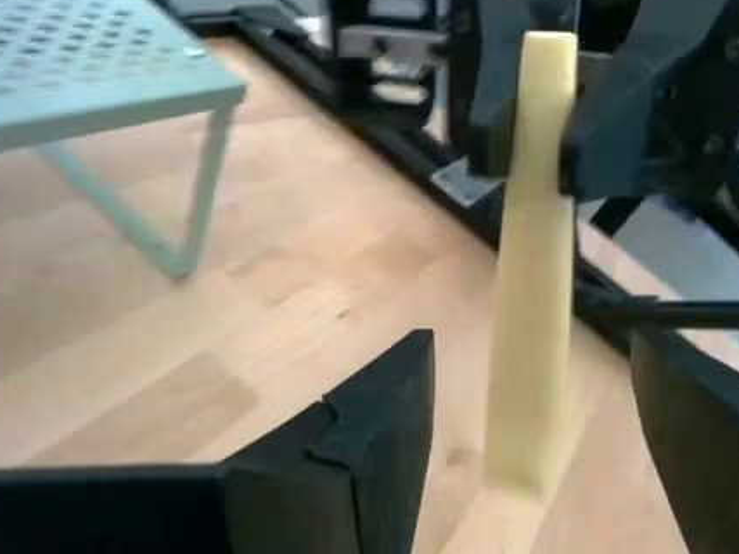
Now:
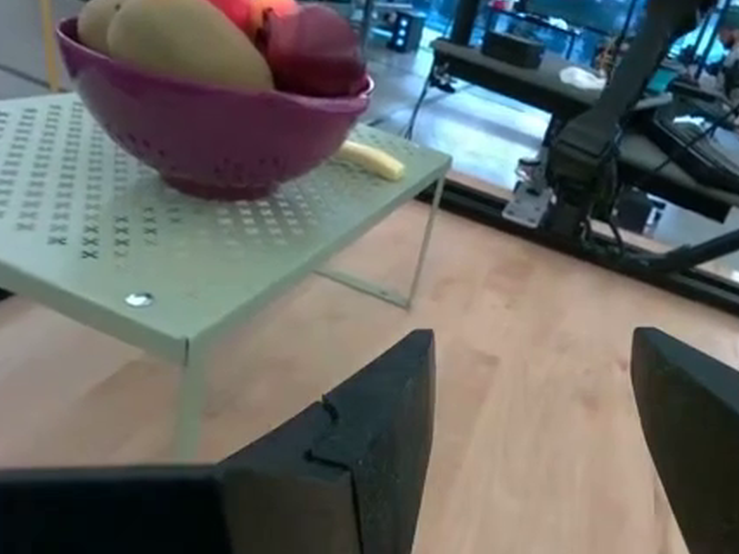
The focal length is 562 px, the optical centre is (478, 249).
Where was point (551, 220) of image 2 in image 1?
[492, 203]
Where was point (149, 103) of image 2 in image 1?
out of view
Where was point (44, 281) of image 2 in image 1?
out of view
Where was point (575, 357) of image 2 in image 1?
hidden
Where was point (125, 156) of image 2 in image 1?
out of view
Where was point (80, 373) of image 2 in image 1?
out of view
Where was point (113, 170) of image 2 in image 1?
out of view
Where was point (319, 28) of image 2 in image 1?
out of view
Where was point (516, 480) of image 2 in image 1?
out of view
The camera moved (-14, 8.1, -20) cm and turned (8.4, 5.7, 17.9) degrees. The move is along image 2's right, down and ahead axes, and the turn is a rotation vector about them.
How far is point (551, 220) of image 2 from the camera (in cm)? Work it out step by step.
Match in image 1: (492, 203)
Lens distortion: small
Corrected for the turn = (492, 203) rotated by (-8.4, -5.7, -17.9) degrees = (435, 291)
Parallax in x = 435 − 551 = -116 px
Pixels from centre = 435 − 478 = -43 px
Depth = (focal length × move right − pixels from centre × move ahead) ÷ parallax = (562 × (-14) − (-43) × (-20)) ÷ (-116) = (-7868 − 860) ÷ (-116) = -8728 ÷ (-116) = 75.2 cm
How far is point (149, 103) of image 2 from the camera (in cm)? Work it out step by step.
Match in image 1: out of view, so can't triangulate
Depth by eye ≈ 23.4 cm
